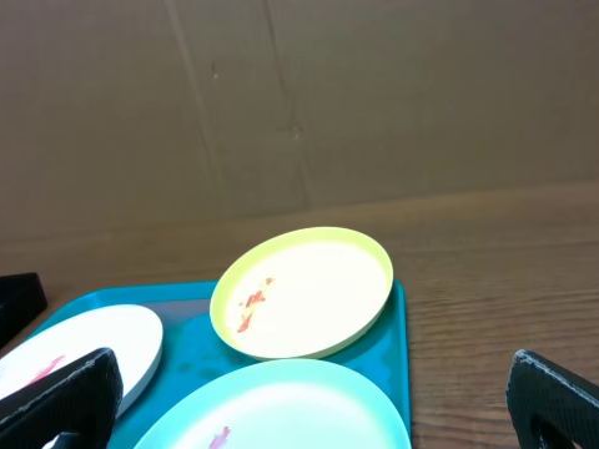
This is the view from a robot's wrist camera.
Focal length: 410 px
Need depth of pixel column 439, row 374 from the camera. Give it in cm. 30.5
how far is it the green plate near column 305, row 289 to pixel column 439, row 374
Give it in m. 0.164
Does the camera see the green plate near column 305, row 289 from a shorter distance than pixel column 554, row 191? yep
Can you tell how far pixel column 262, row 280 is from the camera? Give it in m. 0.453
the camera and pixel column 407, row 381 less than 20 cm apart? nope
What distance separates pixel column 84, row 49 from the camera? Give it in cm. 63.1
